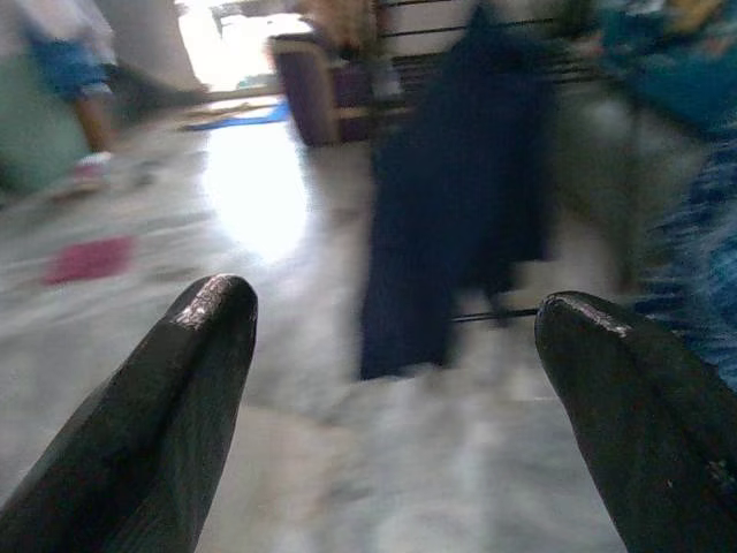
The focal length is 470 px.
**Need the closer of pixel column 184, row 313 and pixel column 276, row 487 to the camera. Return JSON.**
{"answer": "pixel column 184, row 313"}

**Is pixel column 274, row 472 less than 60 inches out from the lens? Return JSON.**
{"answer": true}

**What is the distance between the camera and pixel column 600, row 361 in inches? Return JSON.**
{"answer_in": 3.1}

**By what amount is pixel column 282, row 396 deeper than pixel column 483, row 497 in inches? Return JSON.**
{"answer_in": 7.5}

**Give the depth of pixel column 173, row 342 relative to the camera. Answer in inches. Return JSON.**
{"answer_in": 2.8}

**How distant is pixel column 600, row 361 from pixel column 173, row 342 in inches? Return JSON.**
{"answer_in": 2.7}

